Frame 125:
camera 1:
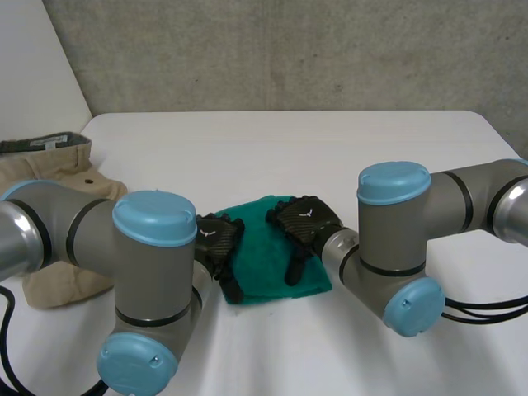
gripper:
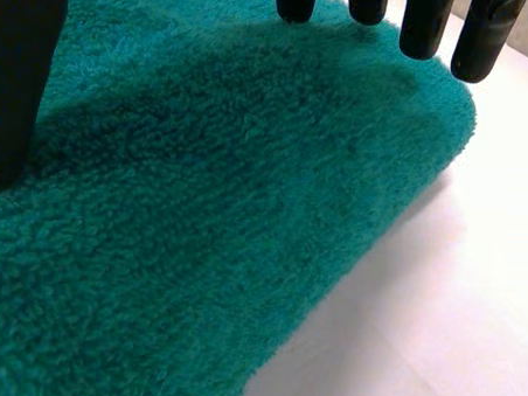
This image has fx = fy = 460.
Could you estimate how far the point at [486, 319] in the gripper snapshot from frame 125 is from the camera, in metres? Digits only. 0.164
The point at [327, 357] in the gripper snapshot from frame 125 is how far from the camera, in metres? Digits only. 0.133
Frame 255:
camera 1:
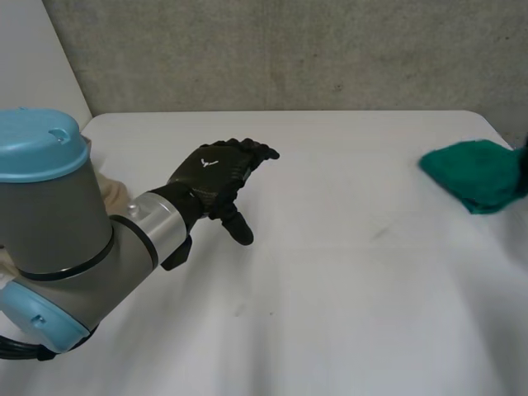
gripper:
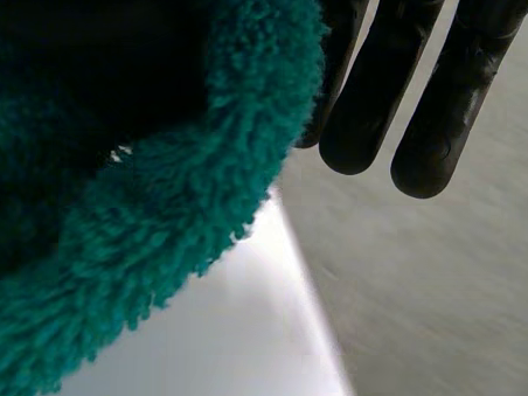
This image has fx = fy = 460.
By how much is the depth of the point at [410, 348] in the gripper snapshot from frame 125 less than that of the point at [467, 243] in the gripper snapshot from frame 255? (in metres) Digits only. 0.434
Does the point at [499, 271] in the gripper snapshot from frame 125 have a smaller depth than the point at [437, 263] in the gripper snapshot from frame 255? yes
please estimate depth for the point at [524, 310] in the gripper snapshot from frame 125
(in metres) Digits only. 0.174
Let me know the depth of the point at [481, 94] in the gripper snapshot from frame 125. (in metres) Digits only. 0.366
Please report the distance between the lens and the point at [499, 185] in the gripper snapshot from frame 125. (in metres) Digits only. 0.248
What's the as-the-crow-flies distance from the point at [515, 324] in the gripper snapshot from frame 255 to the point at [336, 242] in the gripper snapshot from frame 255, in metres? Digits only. 0.300
